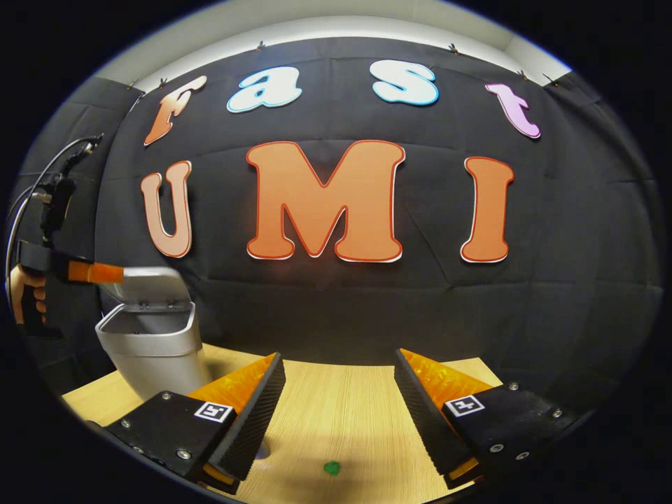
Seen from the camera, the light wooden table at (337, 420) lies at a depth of 15 inches.
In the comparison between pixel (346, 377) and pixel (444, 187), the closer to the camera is pixel (444, 187).
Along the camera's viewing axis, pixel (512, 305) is 20 inches out.
